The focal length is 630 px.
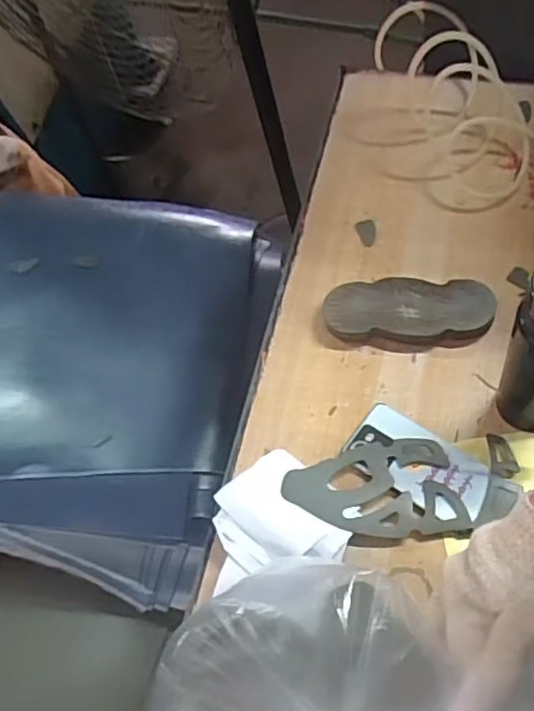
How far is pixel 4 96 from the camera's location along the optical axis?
1751 mm

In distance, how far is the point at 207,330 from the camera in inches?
42.47

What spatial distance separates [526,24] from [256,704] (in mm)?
954

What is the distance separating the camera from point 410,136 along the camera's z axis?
3.038 ft

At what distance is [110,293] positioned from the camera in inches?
46.51

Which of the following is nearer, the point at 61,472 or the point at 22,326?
the point at 61,472

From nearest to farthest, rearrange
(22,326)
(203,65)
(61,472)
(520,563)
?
(520,563)
(61,472)
(22,326)
(203,65)

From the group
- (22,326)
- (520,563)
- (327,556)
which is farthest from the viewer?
(22,326)

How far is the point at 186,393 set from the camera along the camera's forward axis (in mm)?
1032

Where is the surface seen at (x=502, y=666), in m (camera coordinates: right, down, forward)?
(0.150, 0.200, 0.353)

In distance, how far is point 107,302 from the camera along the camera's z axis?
116.1 cm

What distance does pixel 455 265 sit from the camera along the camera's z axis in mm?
820

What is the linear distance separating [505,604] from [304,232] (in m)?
0.61

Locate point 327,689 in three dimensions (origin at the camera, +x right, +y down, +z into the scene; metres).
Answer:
(0.045, 0.251, 0.434)

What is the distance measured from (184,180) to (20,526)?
1321 millimetres

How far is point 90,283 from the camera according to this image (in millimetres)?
1200

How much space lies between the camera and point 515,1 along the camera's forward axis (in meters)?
0.89

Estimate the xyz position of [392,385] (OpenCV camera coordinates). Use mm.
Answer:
(153, 41, 729)

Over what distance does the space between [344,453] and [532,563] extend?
1.078ft

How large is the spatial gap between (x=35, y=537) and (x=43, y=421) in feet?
0.63

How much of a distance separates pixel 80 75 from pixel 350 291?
1177 millimetres

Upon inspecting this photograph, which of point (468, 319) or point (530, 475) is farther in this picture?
point (468, 319)

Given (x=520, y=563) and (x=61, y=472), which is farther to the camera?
(x=61, y=472)
